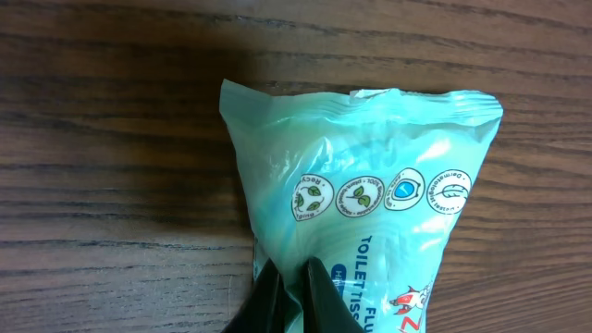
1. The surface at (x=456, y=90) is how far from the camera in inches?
4.3 in
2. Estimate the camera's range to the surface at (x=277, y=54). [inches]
3.4 in
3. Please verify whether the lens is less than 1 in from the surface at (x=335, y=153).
no
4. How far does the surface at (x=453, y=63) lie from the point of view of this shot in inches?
4.1 in
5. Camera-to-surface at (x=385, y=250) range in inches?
4.0 in
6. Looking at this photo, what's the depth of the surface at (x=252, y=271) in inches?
4.3 in
